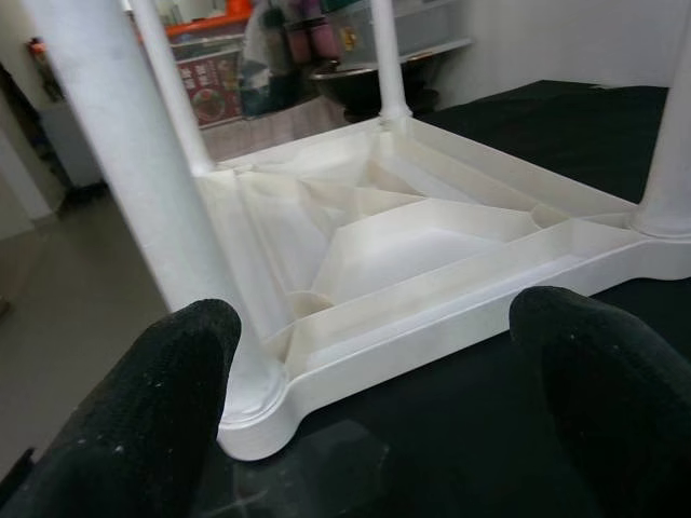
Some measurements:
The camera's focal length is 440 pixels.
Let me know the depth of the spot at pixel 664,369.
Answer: 65 millimeters.
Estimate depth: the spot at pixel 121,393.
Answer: 65 millimeters.
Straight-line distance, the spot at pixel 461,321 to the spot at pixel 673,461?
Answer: 224 millimeters.
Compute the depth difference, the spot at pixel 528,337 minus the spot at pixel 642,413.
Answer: 31 millimeters.
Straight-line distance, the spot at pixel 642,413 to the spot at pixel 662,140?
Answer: 301 millimeters.
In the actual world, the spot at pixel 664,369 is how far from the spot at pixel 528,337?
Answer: 32 millimeters.
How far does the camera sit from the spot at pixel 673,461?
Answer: 60 millimeters.
